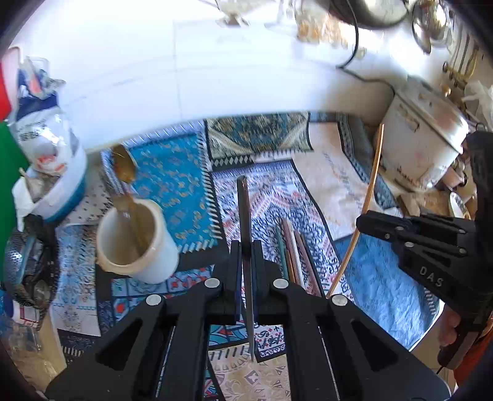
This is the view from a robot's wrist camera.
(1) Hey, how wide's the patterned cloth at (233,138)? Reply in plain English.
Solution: Maybe 8.6 cm.
